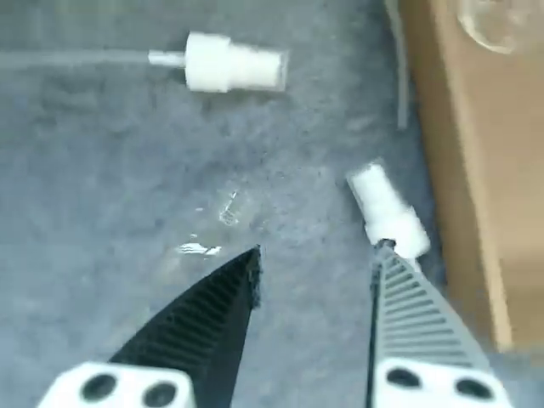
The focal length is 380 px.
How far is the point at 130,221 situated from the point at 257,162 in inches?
2.59

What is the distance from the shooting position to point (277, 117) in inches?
6.82

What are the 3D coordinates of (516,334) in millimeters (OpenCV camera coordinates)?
(89, 48, 140)

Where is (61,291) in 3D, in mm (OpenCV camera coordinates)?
(-100, 42, 184)

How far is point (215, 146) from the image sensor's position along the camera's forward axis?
0.575 ft

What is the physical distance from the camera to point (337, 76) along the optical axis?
0.171m

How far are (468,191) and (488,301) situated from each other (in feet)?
0.129

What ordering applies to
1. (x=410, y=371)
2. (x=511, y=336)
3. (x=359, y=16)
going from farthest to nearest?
(x=359, y=16)
(x=511, y=336)
(x=410, y=371)

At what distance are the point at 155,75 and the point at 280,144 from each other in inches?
2.54

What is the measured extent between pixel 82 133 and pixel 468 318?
0.185 metres

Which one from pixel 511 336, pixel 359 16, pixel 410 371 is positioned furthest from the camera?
pixel 359 16

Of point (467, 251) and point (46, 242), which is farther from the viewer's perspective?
point (46, 242)

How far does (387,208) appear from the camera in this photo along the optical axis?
0.159m

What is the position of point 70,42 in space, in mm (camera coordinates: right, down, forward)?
(-91, -73, 175)

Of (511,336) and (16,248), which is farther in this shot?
(16,248)

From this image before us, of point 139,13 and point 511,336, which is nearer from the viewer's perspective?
point 511,336

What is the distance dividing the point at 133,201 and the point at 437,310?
137 mm

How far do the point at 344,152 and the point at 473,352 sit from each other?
4.21 inches

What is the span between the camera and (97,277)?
0.598ft

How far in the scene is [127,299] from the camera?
18.3cm

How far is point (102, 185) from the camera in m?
0.179

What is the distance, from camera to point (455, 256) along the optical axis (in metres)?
0.157

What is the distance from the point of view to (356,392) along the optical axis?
18.2cm
